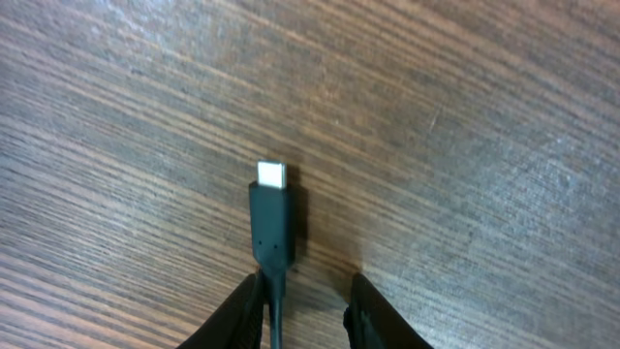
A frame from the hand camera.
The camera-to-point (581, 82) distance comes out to 71 millimeters.
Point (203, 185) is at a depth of 86 millimeters.
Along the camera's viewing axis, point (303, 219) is 88 millimeters out.
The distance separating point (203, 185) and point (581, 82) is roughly 95 millimeters.
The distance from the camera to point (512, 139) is 77 millimeters.
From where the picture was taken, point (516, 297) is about 93 millimeters away.
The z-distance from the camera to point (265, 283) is 92 millimeters.
